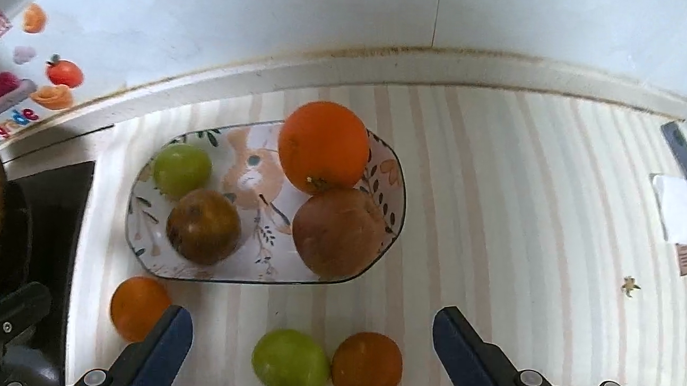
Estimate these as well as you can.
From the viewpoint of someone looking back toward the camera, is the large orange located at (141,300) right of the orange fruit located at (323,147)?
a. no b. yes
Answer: b
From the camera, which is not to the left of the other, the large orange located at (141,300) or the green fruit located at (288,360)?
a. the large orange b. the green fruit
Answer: b
